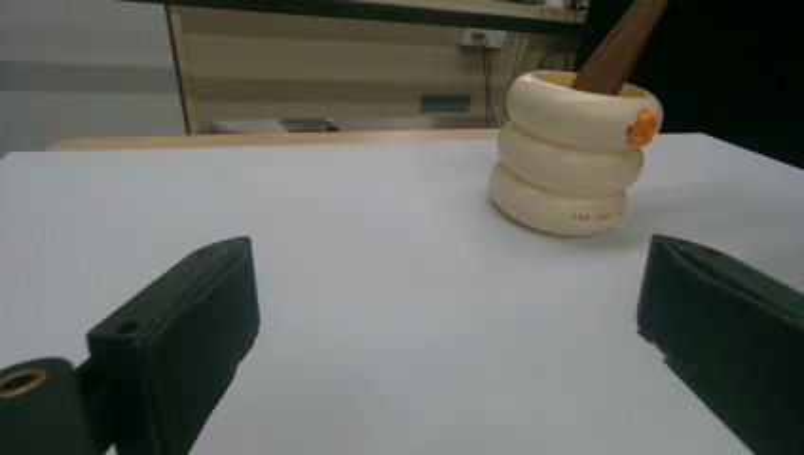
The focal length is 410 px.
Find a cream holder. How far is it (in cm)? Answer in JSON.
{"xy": [573, 137], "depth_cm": 25.8}
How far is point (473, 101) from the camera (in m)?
1.626
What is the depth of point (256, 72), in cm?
130.1
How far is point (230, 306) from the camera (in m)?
0.076
